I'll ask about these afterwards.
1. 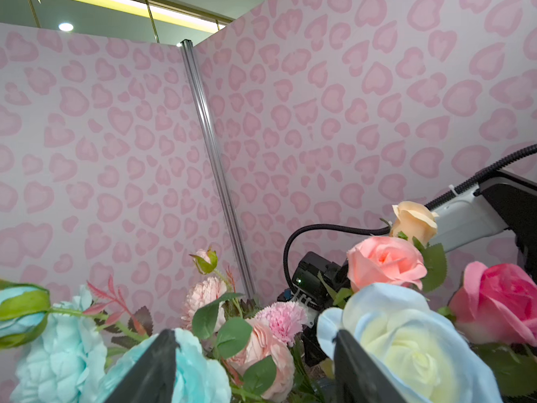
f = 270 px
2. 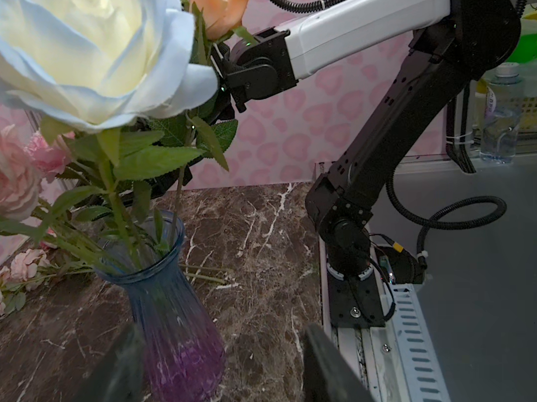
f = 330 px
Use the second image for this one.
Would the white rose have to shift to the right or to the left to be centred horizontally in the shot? right
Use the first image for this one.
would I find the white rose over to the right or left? right
